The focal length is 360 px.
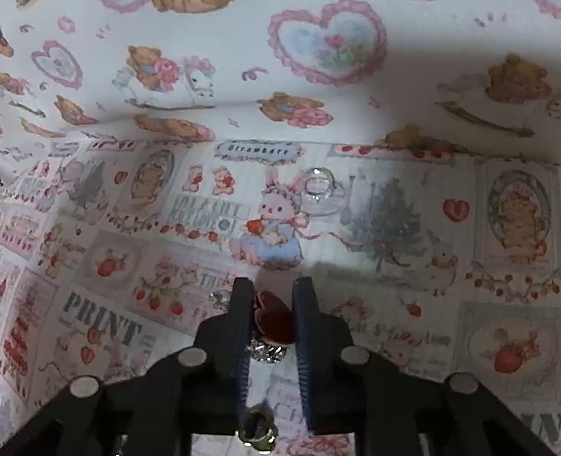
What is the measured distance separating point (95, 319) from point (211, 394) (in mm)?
103

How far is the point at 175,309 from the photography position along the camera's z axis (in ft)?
0.456

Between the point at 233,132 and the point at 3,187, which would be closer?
the point at 233,132

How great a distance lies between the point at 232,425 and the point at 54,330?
0.440ft

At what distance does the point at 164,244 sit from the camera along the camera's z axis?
15.5 centimetres

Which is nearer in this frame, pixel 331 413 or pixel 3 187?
pixel 331 413

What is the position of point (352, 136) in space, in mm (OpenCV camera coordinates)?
(30, -37, 142)

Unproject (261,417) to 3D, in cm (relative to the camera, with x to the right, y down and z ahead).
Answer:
(-0.6, 6.7, 11.2)

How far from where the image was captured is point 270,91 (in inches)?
4.84

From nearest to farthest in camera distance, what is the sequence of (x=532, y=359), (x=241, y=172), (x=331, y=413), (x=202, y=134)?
(x=331, y=413) → (x=532, y=359) → (x=241, y=172) → (x=202, y=134)

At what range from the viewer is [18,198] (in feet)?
0.752

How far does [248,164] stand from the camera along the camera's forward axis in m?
0.161

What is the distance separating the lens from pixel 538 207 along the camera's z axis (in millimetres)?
111

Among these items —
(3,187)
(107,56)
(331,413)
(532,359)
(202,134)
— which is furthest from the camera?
(3,187)

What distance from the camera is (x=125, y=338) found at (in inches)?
5.42

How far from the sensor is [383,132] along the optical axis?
0.439 feet

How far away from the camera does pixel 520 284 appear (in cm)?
10.5

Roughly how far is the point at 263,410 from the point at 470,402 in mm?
73

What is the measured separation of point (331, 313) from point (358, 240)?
29mm

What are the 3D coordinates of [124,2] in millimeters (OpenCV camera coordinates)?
(-54, -76, 96)

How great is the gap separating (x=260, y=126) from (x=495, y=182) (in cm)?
10.4

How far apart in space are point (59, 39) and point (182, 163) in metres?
0.089

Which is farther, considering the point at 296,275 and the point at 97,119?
the point at 97,119
